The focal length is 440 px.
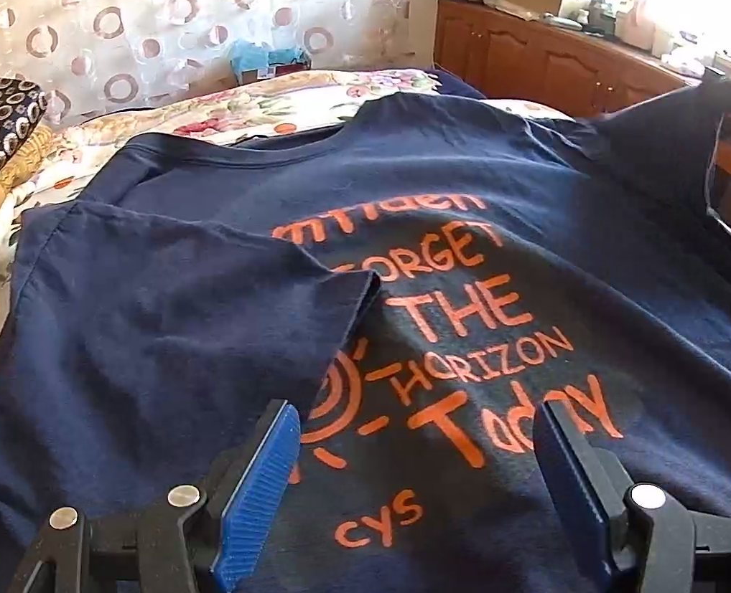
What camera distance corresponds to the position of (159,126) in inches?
40.53

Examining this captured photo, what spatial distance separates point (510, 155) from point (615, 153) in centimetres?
9.3

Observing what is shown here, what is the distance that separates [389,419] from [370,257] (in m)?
0.094

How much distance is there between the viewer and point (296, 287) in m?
0.196

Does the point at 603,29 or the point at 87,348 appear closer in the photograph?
the point at 87,348

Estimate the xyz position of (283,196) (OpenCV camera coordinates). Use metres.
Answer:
(-0.049, -0.059, 0.255)

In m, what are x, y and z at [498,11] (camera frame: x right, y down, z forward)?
(0.531, -1.218, 1.541)

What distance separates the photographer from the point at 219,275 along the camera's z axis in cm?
19.7

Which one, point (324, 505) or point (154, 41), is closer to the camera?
point (324, 505)

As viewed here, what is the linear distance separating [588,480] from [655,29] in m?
1.778

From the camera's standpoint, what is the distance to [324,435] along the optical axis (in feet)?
0.496

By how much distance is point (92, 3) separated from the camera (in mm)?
1246

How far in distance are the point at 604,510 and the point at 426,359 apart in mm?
100

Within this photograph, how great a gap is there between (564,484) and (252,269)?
16.0 centimetres

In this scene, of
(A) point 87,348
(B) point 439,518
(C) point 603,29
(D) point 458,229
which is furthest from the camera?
(C) point 603,29

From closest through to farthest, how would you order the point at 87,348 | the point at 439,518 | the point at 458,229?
the point at 439,518 < the point at 87,348 < the point at 458,229

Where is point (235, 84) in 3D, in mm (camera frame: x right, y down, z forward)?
(-598, -936, 1765)

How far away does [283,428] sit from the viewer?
104 mm

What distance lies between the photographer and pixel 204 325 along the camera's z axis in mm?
177

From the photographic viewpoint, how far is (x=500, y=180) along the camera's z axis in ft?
0.915

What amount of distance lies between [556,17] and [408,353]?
1749mm

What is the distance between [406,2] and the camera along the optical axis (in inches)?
69.64

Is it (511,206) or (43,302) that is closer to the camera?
(43,302)
